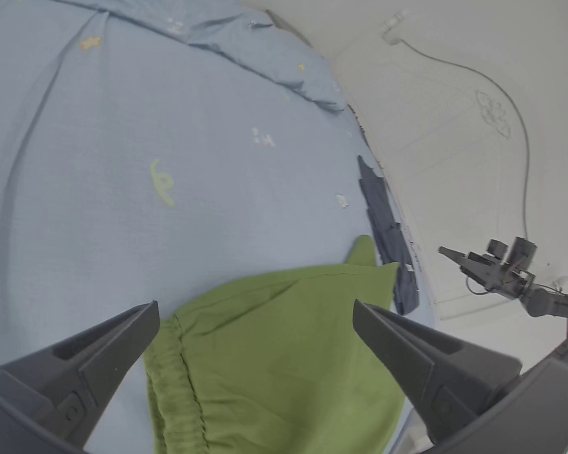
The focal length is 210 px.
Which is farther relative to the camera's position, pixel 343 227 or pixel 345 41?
pixel 345 41

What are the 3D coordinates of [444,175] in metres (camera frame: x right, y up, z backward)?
(0.660, 0.189, -0.743)

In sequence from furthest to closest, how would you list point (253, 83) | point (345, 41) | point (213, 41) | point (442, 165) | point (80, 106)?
point (345, 41), point (442, 165), point (253, 83), point (213, 41), point (80, 106)

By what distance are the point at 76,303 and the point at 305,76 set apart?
26.74 inches

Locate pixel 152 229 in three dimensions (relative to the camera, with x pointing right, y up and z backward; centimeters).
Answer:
(-11.5, -0.5, -16.5)

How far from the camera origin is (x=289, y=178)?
34.6 centimetres

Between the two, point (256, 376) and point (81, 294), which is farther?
point (256, 376)

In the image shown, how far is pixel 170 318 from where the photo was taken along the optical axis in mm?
144

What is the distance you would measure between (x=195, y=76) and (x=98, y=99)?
0.563ft

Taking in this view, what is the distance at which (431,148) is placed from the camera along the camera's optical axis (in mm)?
765

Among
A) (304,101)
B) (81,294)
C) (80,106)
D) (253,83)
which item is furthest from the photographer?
(304,101)

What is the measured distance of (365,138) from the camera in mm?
893

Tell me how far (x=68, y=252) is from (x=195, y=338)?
117 mm

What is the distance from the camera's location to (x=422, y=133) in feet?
2.567

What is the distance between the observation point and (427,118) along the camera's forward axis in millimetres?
757

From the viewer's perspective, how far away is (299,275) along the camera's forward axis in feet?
0.855

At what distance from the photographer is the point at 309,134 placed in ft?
1.571

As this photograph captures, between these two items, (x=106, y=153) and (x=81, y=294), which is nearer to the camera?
(x=81, y=294)

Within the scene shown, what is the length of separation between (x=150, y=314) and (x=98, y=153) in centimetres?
16.6

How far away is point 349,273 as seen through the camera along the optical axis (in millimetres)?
338

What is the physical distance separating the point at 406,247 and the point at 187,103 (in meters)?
0.738

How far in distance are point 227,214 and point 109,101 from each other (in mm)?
189

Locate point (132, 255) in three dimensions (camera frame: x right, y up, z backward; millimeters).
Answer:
(-122, -26, -146)
